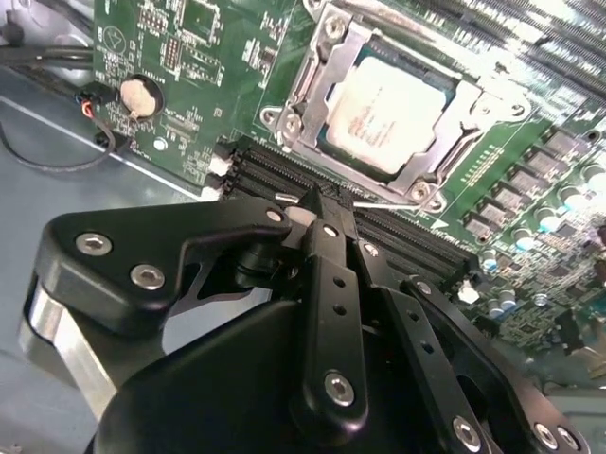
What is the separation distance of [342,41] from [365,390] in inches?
5.24

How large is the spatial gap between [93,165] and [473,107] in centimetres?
18.7

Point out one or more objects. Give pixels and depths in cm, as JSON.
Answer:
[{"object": "cover", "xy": [454, 112], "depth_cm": 15.3}, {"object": "chip", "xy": [383, 112], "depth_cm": 16.1}]

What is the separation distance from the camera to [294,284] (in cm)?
10.2

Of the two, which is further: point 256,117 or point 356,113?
point 256,117

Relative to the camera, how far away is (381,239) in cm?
21.0

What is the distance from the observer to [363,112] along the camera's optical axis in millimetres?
163

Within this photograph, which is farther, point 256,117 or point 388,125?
point 256,117

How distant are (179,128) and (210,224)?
130 mm

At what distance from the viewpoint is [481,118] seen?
0.505 feet

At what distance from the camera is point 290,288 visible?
0.10 meters

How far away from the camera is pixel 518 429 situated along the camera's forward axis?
78 mm

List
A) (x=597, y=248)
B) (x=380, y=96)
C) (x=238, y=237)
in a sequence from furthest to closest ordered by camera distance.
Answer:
(x=597, y=248) > (x=380, y=96) > (x=238, y=237)

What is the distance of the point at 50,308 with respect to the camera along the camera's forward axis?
0.07 m

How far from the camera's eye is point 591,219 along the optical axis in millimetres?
173

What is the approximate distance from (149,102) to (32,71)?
0.10 metres

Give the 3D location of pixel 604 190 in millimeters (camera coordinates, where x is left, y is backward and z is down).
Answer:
(-133, -163, -15)

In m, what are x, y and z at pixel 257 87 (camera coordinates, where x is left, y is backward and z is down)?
(0.021, -0.177, -0.065)
